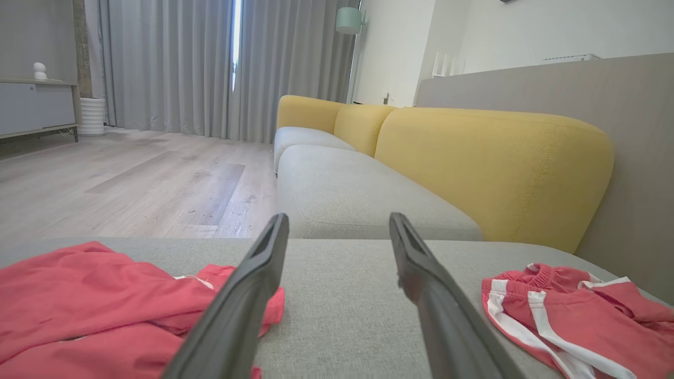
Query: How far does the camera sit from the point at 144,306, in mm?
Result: About 184 millimetres
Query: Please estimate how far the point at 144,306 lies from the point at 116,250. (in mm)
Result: About 215 millimetres
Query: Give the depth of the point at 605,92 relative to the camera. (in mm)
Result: About 761 millimetres
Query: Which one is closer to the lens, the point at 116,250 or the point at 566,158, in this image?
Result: The point at 116,250
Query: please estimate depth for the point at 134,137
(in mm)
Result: About 2655 millimetres
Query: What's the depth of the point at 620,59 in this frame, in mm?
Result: About 723 millimetres
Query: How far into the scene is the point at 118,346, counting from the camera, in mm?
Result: About 153 millimetres
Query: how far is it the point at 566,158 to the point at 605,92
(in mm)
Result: About 349 millimetres
